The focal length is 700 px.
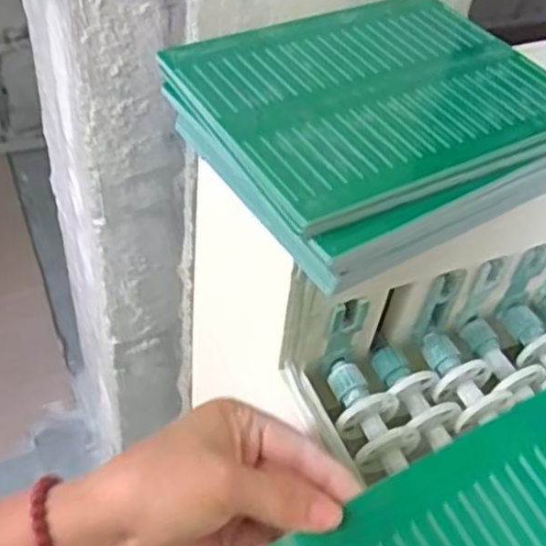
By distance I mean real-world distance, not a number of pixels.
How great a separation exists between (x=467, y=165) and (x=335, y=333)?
132mm

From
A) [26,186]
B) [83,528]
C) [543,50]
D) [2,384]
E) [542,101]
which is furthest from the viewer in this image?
[26,186]

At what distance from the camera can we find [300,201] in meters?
0.325

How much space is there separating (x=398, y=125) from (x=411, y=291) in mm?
111

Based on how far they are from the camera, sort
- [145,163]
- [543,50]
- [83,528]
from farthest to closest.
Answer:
[145,163] > [543,50] > [83,528]

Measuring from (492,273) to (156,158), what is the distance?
1.542 ft

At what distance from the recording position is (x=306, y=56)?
1.361 feet

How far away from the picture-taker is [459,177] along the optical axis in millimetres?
357

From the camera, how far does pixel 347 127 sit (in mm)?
368

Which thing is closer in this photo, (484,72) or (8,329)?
(484,72)

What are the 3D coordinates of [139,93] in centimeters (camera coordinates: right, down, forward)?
(-14.3, -19.2, 73.9)

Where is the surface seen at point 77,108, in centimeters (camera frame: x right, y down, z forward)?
(-20.8, -17.5, 73.8)

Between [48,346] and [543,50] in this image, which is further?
[48,346]

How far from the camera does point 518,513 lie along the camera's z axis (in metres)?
0.344

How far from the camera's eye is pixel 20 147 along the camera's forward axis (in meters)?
2.383

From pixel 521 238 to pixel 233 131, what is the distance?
0.202m

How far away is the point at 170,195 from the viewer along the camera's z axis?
0.857 metres

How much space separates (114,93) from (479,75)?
42.7 centimetres

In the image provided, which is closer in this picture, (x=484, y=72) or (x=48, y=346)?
(x=484, y=72)

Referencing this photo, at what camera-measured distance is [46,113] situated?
1.021m

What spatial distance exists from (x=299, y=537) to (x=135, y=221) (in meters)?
0.600

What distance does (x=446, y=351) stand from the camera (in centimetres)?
46.7

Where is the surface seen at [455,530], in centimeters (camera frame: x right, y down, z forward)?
(8.5, 11.9, 33.4)
